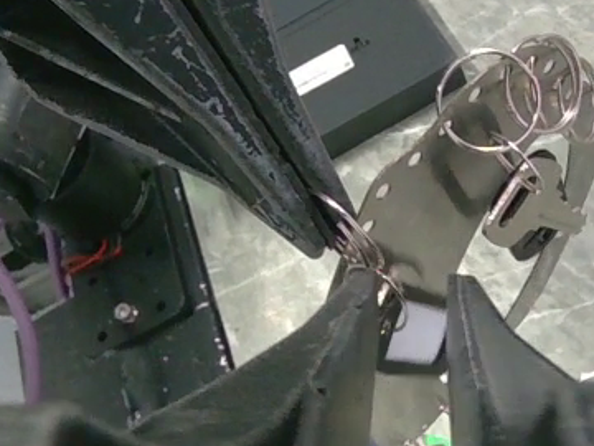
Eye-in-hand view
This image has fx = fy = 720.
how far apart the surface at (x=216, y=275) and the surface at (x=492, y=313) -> It's about 35.3 centimeters.
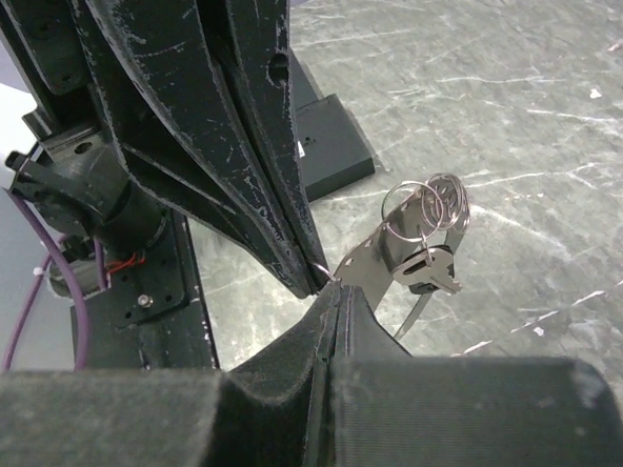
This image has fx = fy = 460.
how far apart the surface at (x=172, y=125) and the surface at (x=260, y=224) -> It's about 4.1 centimeters.
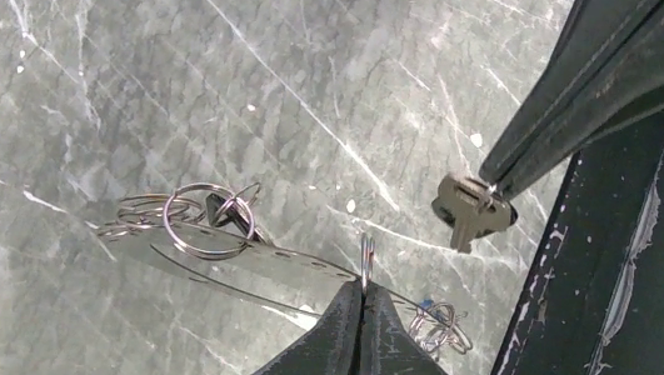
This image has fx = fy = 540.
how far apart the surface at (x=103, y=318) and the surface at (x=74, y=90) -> It's about 14.7 centimeters.
